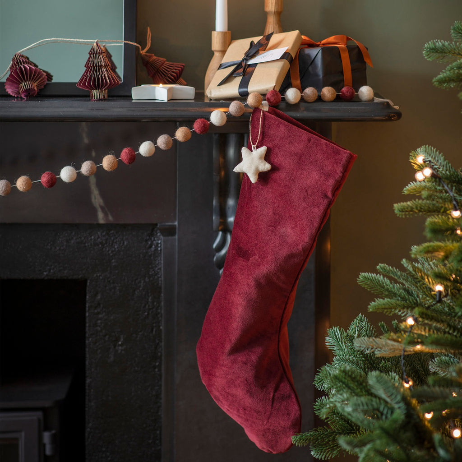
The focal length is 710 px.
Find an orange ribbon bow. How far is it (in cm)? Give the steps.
Position in the image: (344, 56)
Endpoints: (291, 65), (367, 49)
Span in pixels = sqrt((367 - 291)**2 + (65 - 49)**2) = 78 px
Real span ~ 12.6 cm
Distance from the camera = focal length * real span / span in pixels = 710 * 12.6 / 78 = 114.7 cm
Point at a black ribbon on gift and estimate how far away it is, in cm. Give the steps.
Position in the image: (246, 66)
Endpoints: (216, 85), (273, 33)
Span in pixels = sqrt((273 - 216)**2 + (85 - 33)**2) = 77 px
Real span ~ 12.5 cm
Distance from the camera = focal length * real span / span in pixels = 710 * 12.5 / 77 = 115.3 cm
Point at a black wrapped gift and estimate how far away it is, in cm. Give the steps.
Position in the image: (329, 65)
Endpoints: (288, 73), (370, 58)
Span in pixels = sqrt((370 - 288)**2 + (73 - 58)**2) = 83 px
Real span ~ 13.5 cm
Distance from the camera = focal length * real span / span in pixels = 710 * 13.5 / 83 = 115.5 cm
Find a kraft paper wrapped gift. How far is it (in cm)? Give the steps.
Position in the image: (260, 70)
Endpoints: (207, 95), (301, 40)
Span in pixels = sqrt((301 - 207)**2 + (95 - 40)**2) = 109 px
Real span ~ 17.3 cm
Distance from the camera = focal length * real span / span in pixels = 710 * 17.3 / 109 = 112.7 cm
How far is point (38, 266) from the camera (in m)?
1.33
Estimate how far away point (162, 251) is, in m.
1.32
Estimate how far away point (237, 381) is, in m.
1.15
